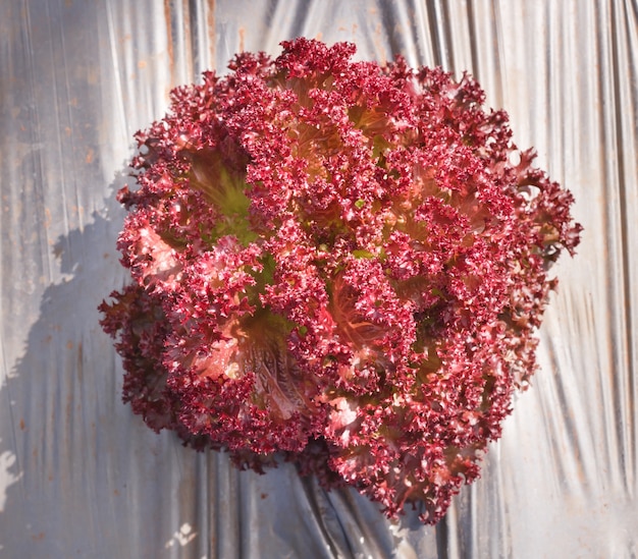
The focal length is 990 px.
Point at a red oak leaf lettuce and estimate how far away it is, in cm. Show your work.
Pixel: (337, 271)
Opposite edges: (178, 88), (484, 446)
Apparent size = √((484 - 178)² + (446 - 88)²) = 471 px
True size ≈ 24.0 cm
Distance = focal length · true size / apparent size = 990 · 24.0 / 471 = 50.4 cm
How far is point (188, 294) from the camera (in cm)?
48.3
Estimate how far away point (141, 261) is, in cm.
49.8
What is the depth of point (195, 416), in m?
0.50
